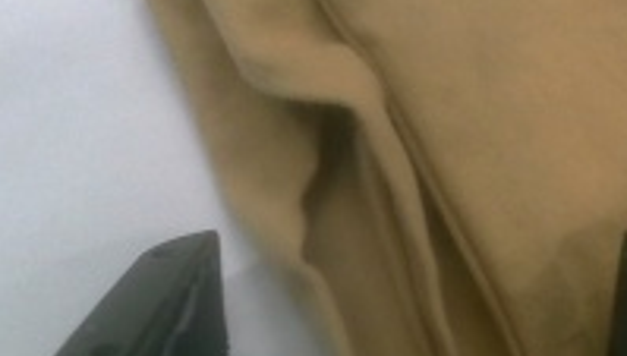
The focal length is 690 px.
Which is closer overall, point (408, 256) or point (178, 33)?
point (408, 256)

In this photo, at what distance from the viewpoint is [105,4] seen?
13.6 centimetres

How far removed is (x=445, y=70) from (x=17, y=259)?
0.073m

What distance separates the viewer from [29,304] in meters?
0.108

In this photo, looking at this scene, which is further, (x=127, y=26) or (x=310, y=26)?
(x=127, y=26)

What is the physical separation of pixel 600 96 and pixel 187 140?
0.224 feet

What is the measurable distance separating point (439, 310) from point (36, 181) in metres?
0.072

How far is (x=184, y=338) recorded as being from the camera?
74 mm

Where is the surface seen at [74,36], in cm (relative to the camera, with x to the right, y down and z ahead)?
(-4.4, -2.6, 13.2)

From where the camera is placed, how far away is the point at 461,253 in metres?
0.090

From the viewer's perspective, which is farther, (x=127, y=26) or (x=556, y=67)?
(x=127, y=26)

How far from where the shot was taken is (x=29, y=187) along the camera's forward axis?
117 mm

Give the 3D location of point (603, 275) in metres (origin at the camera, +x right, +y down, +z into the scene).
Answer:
(0.041, 0.014, 0.093)

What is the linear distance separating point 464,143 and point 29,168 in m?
0.073

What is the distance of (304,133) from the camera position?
9.9 cm

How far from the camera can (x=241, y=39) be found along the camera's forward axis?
9.7 centimetres

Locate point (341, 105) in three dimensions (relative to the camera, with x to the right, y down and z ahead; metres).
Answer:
(0.004, -0.010, 0.093)

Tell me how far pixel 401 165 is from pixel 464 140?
0.45 inches

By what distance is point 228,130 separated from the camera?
0.349 ft

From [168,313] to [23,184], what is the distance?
0.188 feet

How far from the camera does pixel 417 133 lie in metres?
0.095
